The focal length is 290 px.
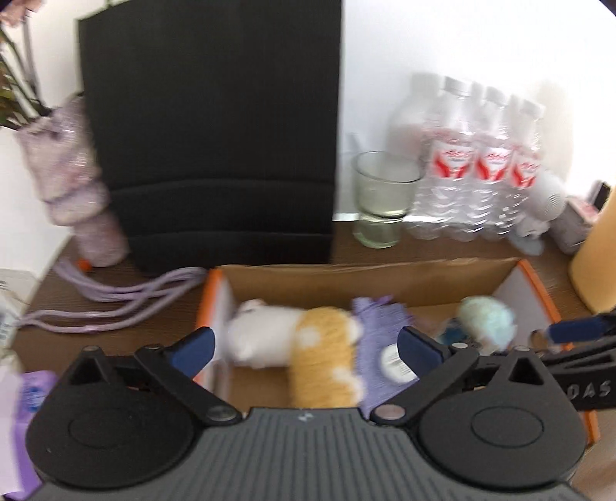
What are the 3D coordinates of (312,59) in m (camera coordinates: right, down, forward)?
(0.004, -0.148, 0.178)

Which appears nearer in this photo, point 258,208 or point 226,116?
point 226,116

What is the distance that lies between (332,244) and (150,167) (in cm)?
20.5

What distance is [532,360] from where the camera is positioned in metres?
0.07

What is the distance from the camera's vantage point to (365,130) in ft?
1.08

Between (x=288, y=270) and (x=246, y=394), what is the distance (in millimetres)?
120

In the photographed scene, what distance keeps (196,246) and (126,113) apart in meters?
0.17

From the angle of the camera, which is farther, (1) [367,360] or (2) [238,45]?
(1) [367,360]

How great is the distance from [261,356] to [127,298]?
0.654 feet

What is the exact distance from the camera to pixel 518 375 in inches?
2.83

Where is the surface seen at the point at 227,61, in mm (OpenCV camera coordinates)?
(-62, -153, 182)

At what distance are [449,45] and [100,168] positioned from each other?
0.42 metres

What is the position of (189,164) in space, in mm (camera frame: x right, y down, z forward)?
(-110, -87, 243)

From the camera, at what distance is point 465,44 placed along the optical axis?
232mm

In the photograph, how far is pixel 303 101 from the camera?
20.3 centimetres

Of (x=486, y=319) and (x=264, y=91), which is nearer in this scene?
(x=264, y=91)

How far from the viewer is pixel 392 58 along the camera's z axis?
0.26m

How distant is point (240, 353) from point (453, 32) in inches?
16.05

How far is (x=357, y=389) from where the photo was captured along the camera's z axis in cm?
19.7

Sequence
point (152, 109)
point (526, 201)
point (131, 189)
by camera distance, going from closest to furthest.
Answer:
point (152, 109) → point (131, 189) → point (526, 201)

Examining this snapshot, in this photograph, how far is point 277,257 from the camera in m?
0.32

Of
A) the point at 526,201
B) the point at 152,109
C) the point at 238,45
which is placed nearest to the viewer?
the point at 238,45

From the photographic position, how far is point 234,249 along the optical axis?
31.3 centimetres
